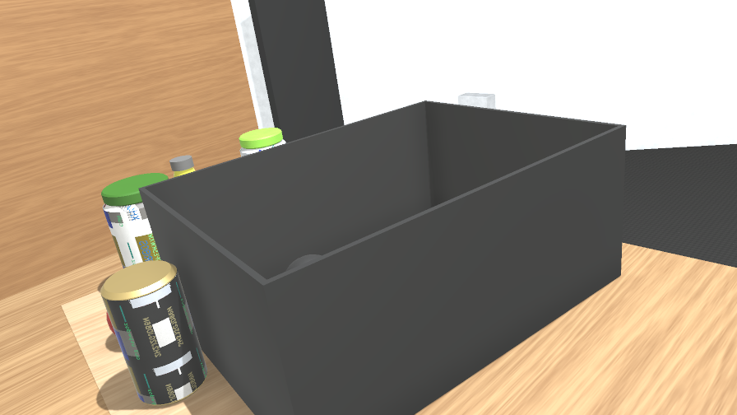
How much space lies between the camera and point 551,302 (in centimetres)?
54.8

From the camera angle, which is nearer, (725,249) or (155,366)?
(155,366)

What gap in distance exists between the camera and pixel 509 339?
52.1 cm

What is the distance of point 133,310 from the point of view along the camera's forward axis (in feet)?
1.565

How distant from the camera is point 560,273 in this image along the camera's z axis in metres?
0.545

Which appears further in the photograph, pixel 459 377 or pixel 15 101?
pixel 15 101

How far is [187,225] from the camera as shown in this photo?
18.39 inches

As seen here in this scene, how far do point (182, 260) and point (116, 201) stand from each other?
0.658 ft

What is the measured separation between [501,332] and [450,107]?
33.8 centimetres

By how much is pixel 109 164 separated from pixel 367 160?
53.2 cm

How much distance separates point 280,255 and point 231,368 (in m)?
0.213

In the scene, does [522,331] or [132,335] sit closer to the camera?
[132,335]

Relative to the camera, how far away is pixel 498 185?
46.1 cm

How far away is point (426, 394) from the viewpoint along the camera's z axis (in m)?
0.469

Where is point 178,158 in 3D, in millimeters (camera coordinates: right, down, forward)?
(-263, -68, 773)

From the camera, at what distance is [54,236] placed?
96.4 cm

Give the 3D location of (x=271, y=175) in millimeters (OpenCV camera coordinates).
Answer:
(-115, -38, 668)
